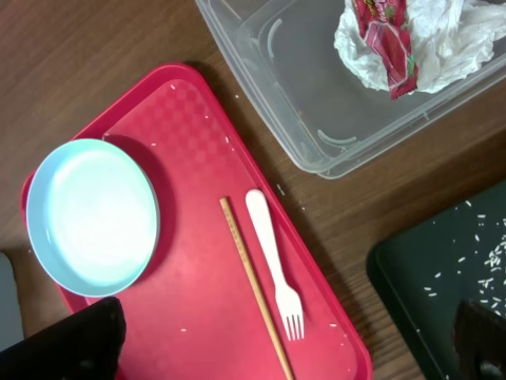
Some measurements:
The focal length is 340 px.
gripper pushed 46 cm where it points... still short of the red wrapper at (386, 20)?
no

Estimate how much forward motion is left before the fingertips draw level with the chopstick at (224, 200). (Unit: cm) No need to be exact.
Estimated 26 cm.

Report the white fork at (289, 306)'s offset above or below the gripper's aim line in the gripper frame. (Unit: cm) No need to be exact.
The gripper should go 19 cm down.

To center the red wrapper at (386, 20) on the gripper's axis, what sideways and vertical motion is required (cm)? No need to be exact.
Move 8 cm right and 8 cm up.

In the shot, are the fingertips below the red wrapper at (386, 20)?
Yes.

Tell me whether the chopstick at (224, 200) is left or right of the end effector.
From what I can see, left.

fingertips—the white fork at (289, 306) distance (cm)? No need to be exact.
Distance is 28 cm.

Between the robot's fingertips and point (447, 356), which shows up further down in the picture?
Point (447, 356) is further down in the picture.

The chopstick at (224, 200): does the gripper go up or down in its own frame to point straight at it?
Move down.

